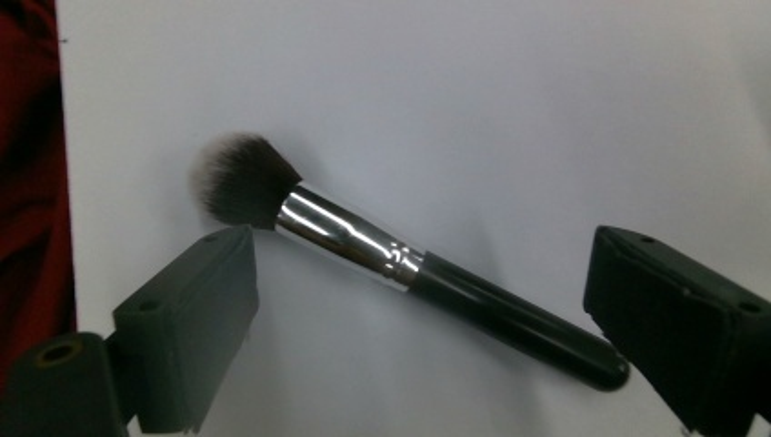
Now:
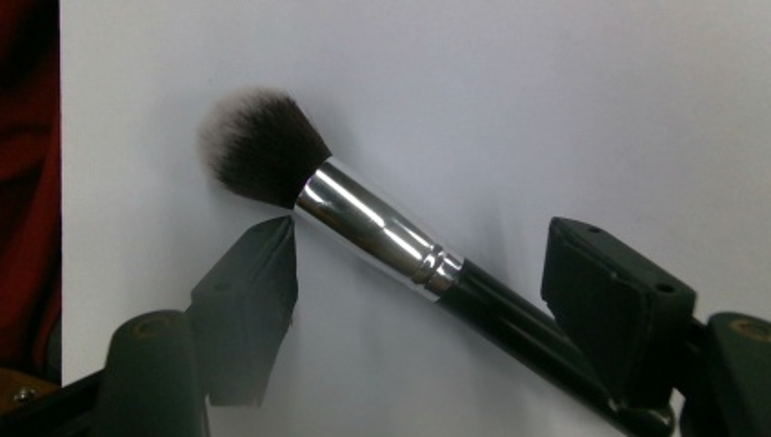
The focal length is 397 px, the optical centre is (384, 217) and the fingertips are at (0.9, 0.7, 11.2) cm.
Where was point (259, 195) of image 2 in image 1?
[244, 220]
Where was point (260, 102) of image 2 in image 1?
[238, 143]
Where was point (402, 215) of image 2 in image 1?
[369, 222]
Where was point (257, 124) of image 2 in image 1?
[237, 161]
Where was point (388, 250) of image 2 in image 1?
[359, 252]
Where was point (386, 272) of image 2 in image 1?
[360, 272]
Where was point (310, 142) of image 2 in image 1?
[283, 171]
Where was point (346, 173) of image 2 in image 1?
[316, 193]
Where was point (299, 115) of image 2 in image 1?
[271, 150]
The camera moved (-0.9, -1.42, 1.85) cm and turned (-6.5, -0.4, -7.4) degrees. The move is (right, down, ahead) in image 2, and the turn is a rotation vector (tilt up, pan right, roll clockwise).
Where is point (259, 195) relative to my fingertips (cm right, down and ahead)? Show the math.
In image 1: (244, 220)
Lens distortion: small
Without the rotation = (244, 220) rotated by (6.5, 0.4, 7.4) degrees = (250, 157)
Parallax in y = 157 - 195 = -38 px
Pixels from centre = 157 - 217 = -60 px
Depth = (focal length × move down - pixels from centre × move ahead) / parallax = (397 × (-1.42) - (-60) × 1.85) / (-38) = (-563.74 - (-111)) / (-38) = -452.74 / (-38) = 11.9 cm
Right of the camera = (x - centre x) × depth / focal length = (259 - 384) × 11.9 / 397 = -3.7 cm
Down from the camera = (y - centre y) × depth / focal length = (195 - 217) × 11.9 / 397 = -0.7 cm
Offset = (right, down, depth) - fingertips = (-3.7, -0.7, 11.9) - (0.9, 0.7, 11.2) = (-4.6, -1.4, 0.7) cm
Would closing now pinch that exact spot? maybe
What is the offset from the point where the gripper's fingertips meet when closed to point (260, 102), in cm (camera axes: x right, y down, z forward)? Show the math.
In image 1: (238, 143)
Lens distortion: small
Without the rotation = (238, 143) rotated by (6.5, 0.4, 7.4) degrees = (251, 77)
Parallax in y = 77 - 102 = -25 px
Pixels from centre = 77 - 217 = -140 px
Depth = (focal length × move down - pixels from centre × move ahead) / parallax = (397 × (-1.42) - (-140) × 1.85) / (-25) = (-563.74 - (-259)) / (-25) = -304.74 / (-25) = 12.2 cm
Right of the camera = (x - centre x) × depth / focal length = (260 - 384) × 12.2 / 397 = -3.8 cm
Down from the camera = (y - centre y) × depth / focal length = (102 - 217) × 12.2 / 397 = -3.5 cm
Offset = (right, down, depth) - fingertips = (-3.8, -3.5, 12.2) - (0.9, 0.7, 11.2) = (-4.7, -4.2, 1.0) cm
Would closing now pinch that exact spot? no
